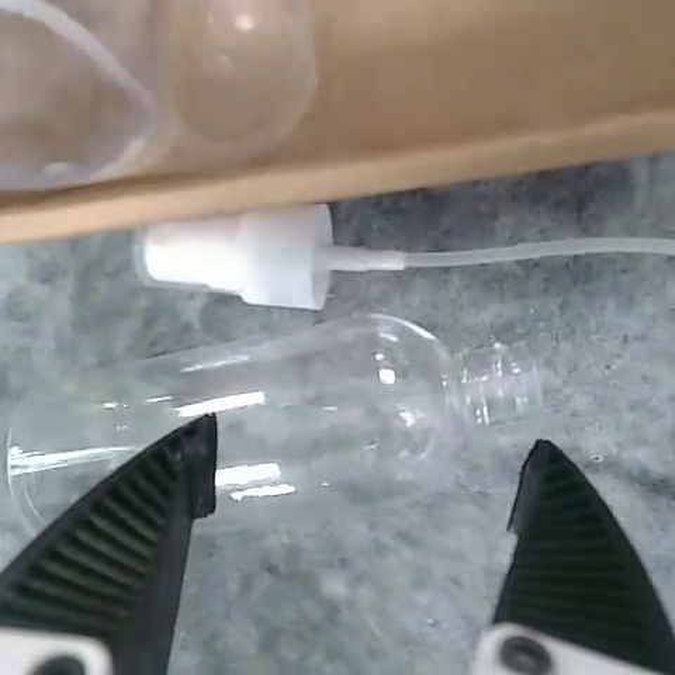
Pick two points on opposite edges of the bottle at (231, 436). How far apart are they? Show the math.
Actual span ≈ 15.0 cm
Endpoints: (8, 482), (536, 375)
Span in pixels = √((536 − 8)² + (482 − 375)²) = 539 px
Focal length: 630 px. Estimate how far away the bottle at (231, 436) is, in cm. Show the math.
Distance from the camera = focal length × actual span / span in pixels = 630 × 15.0 / 539 = 17.5 cm
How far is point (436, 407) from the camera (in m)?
0.158
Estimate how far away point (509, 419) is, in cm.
15.6
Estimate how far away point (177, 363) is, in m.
0.169
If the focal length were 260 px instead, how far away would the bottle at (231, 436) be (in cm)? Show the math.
Distance from the camera = focal length × actual span / span in pixels = 260 × 15.0 / 539 = 7.2 cm
